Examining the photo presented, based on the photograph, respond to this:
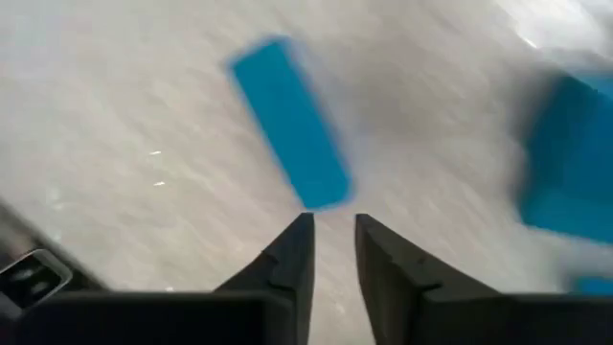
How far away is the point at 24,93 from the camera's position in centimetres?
20.5

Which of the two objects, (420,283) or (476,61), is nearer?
(420,283)

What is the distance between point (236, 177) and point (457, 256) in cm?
12.1

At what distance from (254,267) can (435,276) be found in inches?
1.48

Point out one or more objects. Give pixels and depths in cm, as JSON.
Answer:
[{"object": "blue bar", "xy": [288, 119], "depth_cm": 14.6}]

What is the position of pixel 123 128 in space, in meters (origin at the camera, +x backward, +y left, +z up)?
(-0.189, 0.112, 0.027)

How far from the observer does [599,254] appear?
12.8 cm

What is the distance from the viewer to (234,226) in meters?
0.20

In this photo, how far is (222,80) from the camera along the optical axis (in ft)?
0.49

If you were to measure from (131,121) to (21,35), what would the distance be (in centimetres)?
8.1

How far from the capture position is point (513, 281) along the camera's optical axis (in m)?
0.15

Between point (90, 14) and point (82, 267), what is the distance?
24.6cm

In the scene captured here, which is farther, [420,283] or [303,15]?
[303,15]

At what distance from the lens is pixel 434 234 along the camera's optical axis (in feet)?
0.49

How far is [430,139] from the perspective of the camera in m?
0.13

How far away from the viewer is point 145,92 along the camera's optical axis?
0.556 ft

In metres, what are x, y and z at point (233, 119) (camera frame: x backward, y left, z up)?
(-0.157, 0.037, 0.027)

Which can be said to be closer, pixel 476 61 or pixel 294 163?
pixel 476 61
